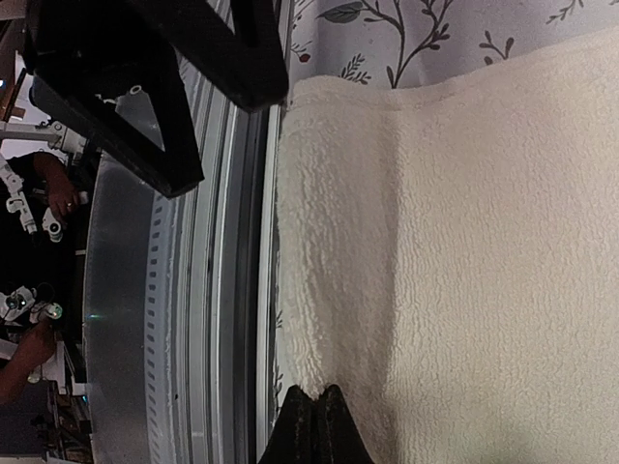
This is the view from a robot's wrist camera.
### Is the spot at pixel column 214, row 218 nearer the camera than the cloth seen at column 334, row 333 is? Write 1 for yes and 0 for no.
0

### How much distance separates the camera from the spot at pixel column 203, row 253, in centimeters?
Close to 20.1 cm.

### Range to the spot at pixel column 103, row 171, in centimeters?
Somewhere near 53.1 cm.

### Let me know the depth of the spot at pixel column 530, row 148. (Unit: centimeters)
Looks like 8.1 cm.

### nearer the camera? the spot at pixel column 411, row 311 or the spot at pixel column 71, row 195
Closer: the spot at pixel column 411, row 311

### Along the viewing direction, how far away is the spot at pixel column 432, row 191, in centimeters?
It's 10.1 cm away.

